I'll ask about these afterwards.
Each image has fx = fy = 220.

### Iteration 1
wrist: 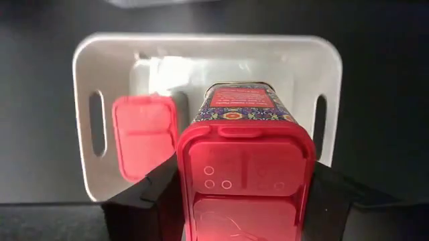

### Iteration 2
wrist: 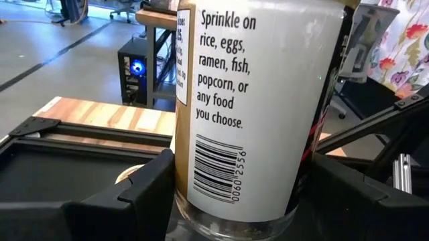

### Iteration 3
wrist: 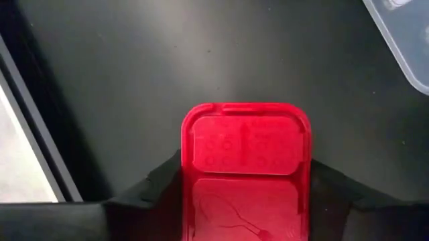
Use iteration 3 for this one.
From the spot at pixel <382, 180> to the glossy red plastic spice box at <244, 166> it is 122 mm.
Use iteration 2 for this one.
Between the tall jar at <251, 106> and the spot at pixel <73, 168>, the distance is 428 mm.
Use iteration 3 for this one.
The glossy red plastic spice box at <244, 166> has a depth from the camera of 77 mm.
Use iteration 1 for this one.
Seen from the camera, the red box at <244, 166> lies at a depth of 72 mm.
